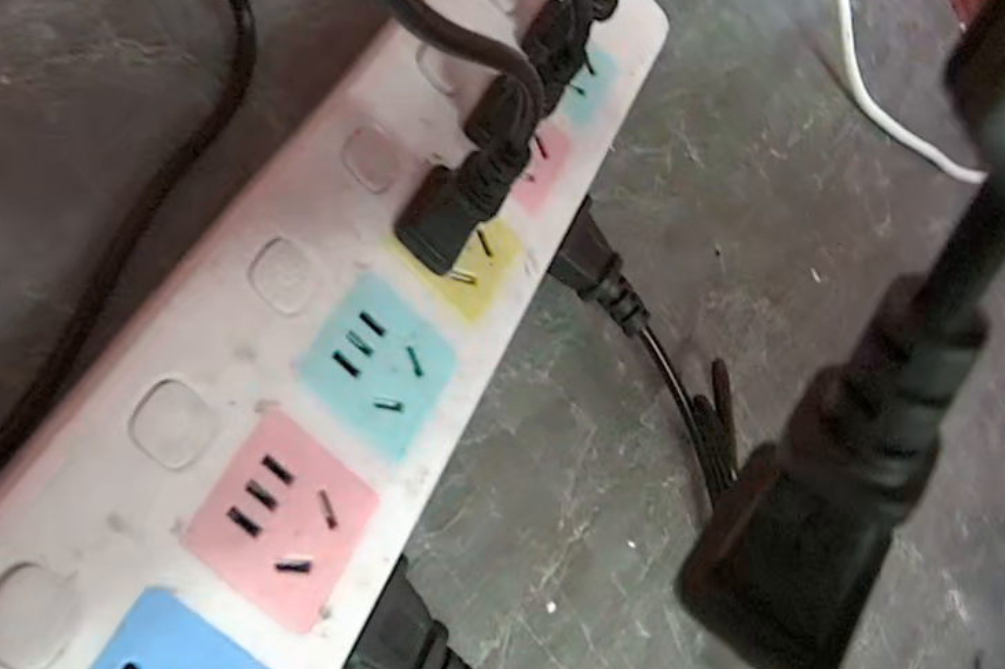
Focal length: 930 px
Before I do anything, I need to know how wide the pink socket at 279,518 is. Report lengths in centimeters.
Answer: Approx. 3 centimeters
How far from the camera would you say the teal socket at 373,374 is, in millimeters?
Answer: Approx. 226 millimeters
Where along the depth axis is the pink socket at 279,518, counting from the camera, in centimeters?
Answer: Approx. 20 centimeters
